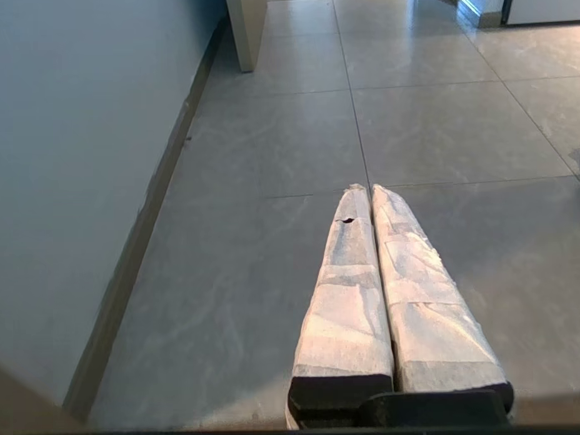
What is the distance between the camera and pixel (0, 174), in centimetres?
63.2 cm
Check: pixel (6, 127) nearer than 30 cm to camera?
no
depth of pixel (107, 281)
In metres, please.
0.904 m
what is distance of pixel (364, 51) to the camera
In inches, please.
73.6 in
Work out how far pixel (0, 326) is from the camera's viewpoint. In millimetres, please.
610 mm
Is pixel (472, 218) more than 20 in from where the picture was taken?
yes
